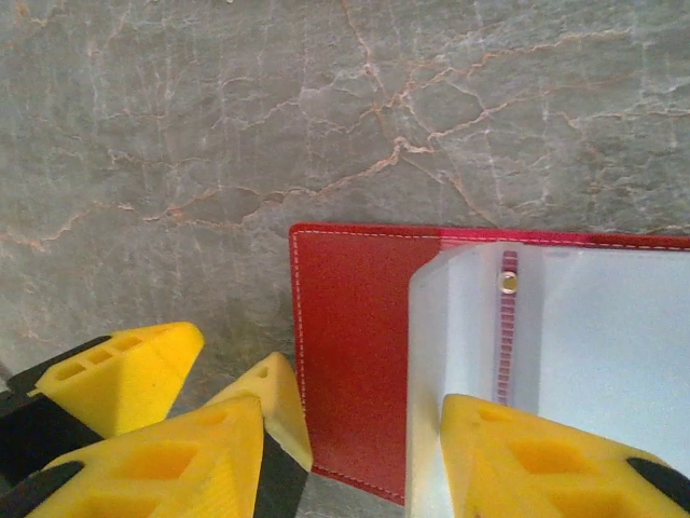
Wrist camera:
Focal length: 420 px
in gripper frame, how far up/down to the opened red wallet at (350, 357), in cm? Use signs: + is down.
3.5
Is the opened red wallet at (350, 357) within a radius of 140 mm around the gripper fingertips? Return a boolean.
True
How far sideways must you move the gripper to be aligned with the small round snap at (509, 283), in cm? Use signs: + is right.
4.8
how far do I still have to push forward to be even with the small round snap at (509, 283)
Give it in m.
0.041
